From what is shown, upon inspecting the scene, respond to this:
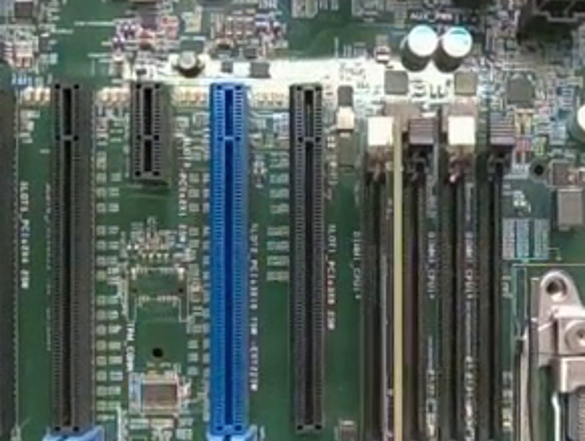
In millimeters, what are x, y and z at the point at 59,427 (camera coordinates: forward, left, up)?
(205, 60, -54)

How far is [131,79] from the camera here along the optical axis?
0.717ft

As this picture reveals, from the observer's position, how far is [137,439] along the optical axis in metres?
0.211

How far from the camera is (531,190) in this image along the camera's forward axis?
0.699ft

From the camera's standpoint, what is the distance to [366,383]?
209 mm

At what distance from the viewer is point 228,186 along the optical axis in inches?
8.20

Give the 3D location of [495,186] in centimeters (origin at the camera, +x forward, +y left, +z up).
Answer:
(21.0, -5.4, 0.9)

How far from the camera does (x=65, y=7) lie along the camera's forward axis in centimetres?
22.1

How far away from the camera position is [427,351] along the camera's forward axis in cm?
20.9

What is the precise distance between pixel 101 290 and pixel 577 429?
0.437 feet

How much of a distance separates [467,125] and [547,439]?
8.7cm

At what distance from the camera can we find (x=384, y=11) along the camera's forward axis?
0.218 meters

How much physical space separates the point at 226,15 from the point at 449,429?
4.99 inches

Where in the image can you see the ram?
[397, 349]

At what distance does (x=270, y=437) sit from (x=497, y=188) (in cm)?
9.0
